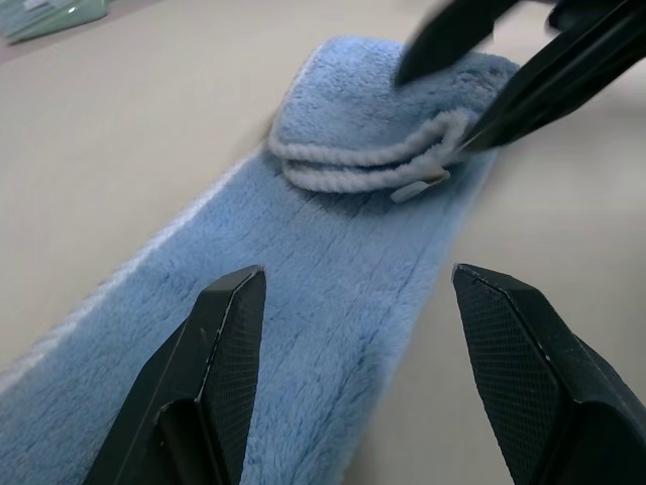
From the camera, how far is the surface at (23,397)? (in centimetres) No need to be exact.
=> Approx. 13 centimetres.
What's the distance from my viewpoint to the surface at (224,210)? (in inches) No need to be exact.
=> Approx. 7 inches.
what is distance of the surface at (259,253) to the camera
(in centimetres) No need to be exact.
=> Approx. 17 centimetres.
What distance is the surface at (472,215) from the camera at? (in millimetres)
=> Approx. 176 millimetres.
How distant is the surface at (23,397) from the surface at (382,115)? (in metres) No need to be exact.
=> Approx. 0.18 metres.
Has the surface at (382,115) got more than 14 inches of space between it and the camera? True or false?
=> False.
